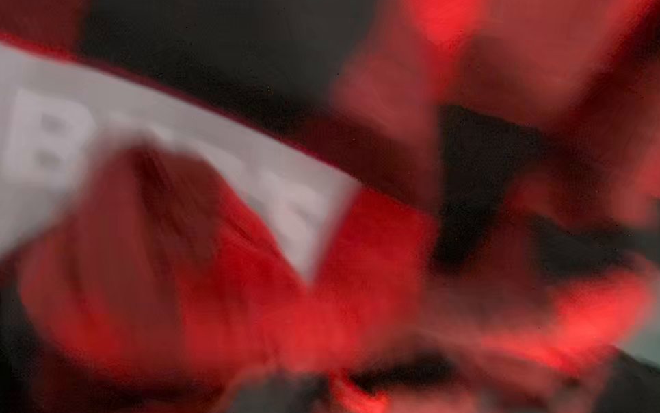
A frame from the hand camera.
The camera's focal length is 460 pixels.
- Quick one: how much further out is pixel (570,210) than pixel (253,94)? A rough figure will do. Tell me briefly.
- By about 57 mm.
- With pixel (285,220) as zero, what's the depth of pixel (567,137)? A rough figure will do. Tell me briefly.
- 48 mm farther.
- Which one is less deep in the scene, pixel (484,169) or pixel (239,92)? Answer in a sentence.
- The nearer one is pixel (239,92).
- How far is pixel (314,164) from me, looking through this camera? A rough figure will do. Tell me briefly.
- Close to 100 mm.
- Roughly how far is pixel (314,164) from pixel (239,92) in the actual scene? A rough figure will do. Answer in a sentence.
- They're about 22 mm apart.
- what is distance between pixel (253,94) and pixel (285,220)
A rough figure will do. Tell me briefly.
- Just about 25 mm.
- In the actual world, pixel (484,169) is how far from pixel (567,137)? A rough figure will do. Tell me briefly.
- Just about 26 mm.
